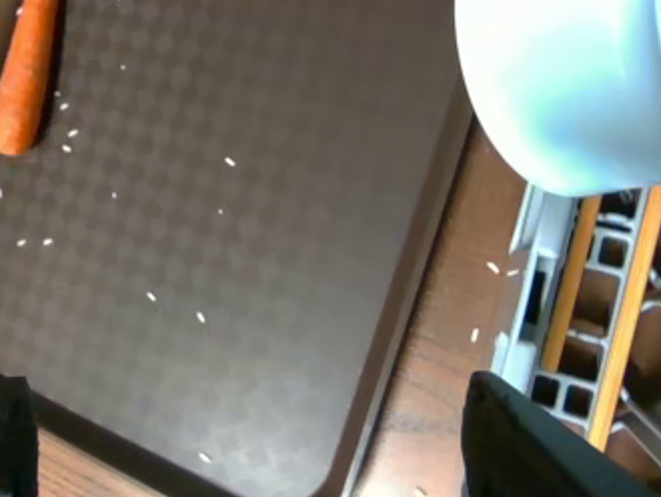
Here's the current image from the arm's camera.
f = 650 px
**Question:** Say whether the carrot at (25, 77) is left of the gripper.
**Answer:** yes

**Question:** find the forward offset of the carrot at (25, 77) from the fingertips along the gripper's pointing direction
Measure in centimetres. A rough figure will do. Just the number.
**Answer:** 32

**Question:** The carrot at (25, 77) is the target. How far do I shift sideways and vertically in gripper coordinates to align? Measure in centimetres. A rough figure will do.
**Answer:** left 14 and down 3

